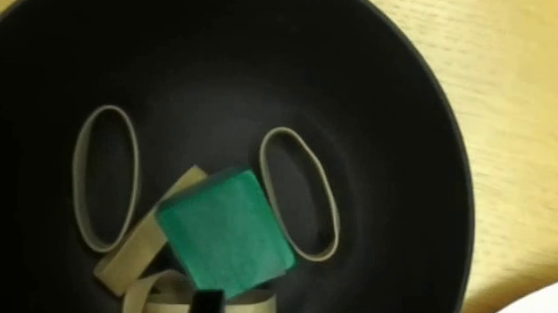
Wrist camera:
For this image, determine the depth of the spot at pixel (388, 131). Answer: 230 millimetres.
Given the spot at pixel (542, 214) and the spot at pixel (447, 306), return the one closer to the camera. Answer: That would be the spot at pixel (447, 306).
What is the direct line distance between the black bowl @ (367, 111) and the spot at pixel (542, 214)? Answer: 90 millimetres
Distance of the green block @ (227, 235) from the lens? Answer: The camera is 229 millimetres from the green block @ (227, 235).
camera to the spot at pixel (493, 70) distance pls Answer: About 268 millimetres from the camera.
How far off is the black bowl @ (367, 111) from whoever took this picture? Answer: I'd say 237 millimetres.
